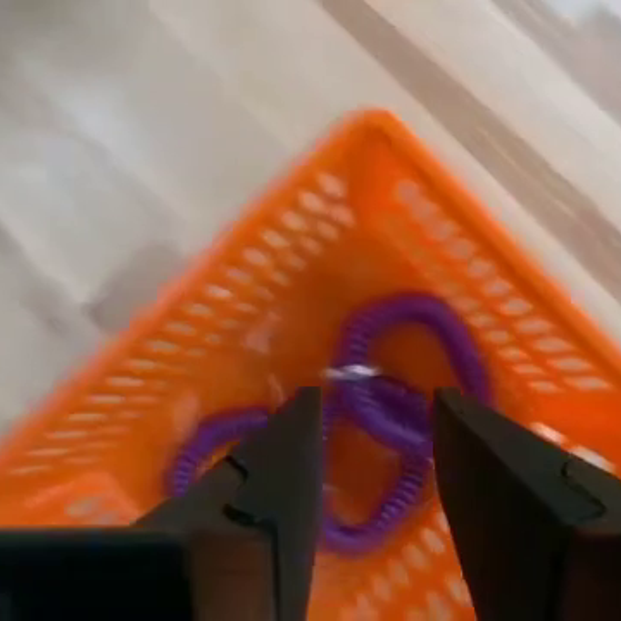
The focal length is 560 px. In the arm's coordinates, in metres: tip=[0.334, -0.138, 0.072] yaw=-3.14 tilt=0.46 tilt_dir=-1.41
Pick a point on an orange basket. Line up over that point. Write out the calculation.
Orange basket: pixel (366, 230)
Going straight down, the gripper lands at: (382, 388)
Offset right in the picture ≈ -0.006 m
Offset up in the picture ≈ 0.053 m
Picture right, in the arm's axes = (cos(yaw), sin(yaw)) = (cos(-3.14), sin(-3.14)) = (-1.000, -0.002)
Picture up, in the arm's axes = (-sin(yaw), cos(yaw)) = (0.002, -1.000)
Move = offset right × picture right + offset up × picture up = -0.006 × (-1.000, -0.002) + 0.053 × (0.002, -1.000) = (0.006, -0.053) m
Target = tip + move = (0.334, -0.138) + (0.006, -0.053) = (0.340, -0.191) m
Distance to move = √(0.006² + (-0.053)²) = 0.053 m
Lined up to begin with (within 0.02 m)? 0.053 ≥ 0.02, so no
